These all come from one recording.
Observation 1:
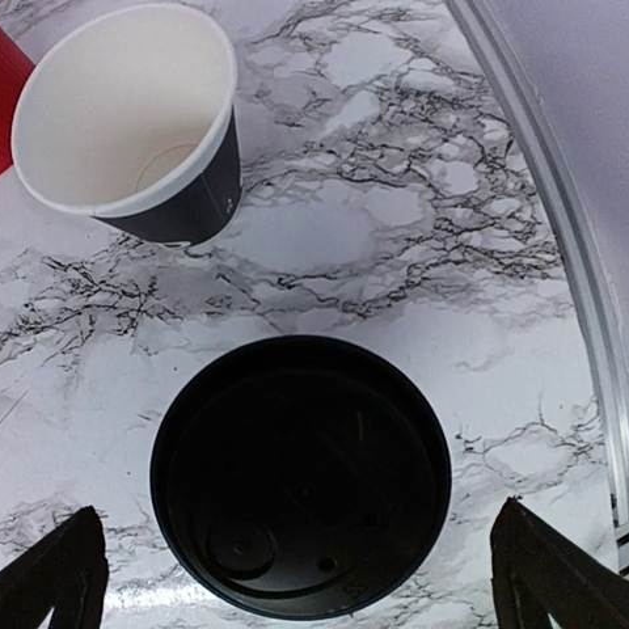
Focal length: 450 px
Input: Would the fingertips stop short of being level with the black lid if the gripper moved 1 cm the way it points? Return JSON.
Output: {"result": true}
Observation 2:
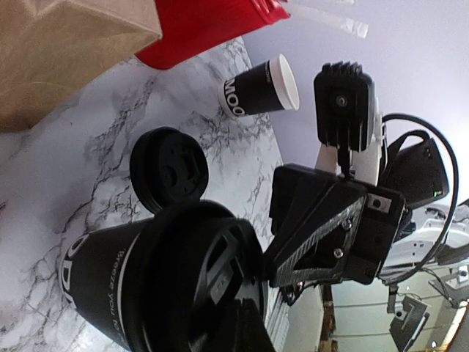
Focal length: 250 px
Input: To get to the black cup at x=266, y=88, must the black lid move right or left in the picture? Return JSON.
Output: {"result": "right"}
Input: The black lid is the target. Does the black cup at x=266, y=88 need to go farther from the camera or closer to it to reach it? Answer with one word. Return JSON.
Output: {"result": "closer"}
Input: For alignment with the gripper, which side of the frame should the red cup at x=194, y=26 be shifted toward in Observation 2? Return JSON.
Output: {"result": "right"}
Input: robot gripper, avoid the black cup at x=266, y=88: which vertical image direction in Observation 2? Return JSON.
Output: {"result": "down"}
